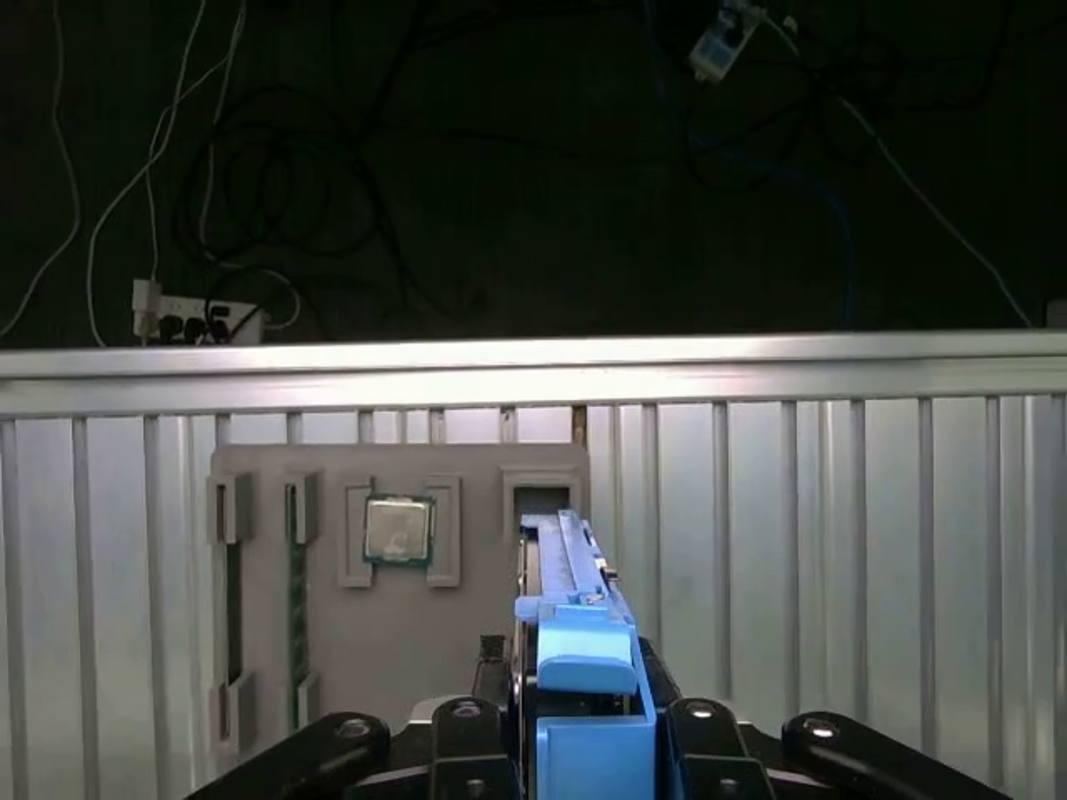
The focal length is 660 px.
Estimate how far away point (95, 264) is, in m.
1.192
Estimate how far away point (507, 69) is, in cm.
117.7
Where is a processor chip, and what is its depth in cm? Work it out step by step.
Position in the image: (397, 537)
Endpoints: (365, 527), (431, 531)
Size in pixels = √((431 − 365)² + (531 − 527)²) = 66 px
Real size ≈ 3.5 cm
Distance from the camera = focal length × real size / size in pixels = 660 × 3.5 / 66 = 35.0 cm
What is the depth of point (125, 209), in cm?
119.0
